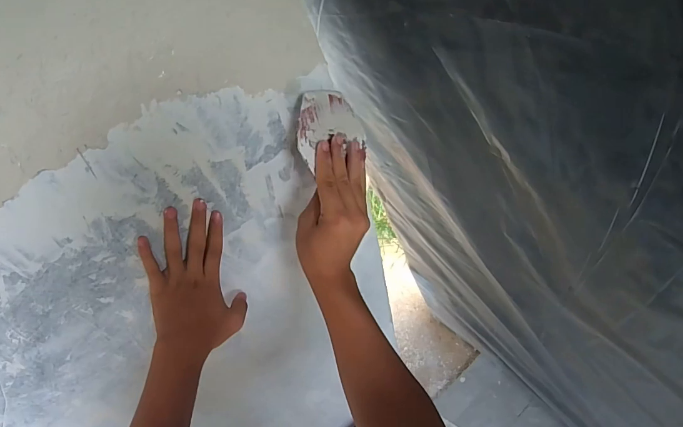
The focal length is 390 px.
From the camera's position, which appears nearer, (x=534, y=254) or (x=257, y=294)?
(x=257, y=294)

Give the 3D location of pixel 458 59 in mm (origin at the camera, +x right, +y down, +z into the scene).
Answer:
(150, -183, 426)

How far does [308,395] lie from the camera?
0.687 meters

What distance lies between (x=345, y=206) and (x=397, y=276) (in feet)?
4.935

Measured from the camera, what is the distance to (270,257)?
48.2 cm

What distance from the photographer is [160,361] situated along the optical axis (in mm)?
315

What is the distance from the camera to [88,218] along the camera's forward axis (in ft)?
1.020

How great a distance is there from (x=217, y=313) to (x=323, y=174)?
0.185 m

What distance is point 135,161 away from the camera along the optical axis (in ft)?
1.061

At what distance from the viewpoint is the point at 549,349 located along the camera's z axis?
0.787 m

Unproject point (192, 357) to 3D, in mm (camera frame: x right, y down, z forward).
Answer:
(-141, 142, 335)

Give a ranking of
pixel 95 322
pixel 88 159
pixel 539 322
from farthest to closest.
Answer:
pixel 539 322 > pixel 95 322 > pixel 88 159

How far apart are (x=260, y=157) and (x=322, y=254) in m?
0.126

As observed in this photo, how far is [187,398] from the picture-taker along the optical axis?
31.4cm

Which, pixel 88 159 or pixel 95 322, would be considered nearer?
pixel 88 159

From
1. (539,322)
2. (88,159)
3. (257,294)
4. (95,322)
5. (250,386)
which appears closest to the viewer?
(88,159)

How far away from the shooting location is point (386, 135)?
67.7cm

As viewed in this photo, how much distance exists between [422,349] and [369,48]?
1282 millimetres

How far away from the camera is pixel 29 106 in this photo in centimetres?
23.7

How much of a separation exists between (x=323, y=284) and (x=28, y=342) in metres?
0.341

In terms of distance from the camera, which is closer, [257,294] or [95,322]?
[95,322]

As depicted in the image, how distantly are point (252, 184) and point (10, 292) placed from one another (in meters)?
0.294

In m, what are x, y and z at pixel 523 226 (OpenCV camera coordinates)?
(0.302, 0.017, 0.577)
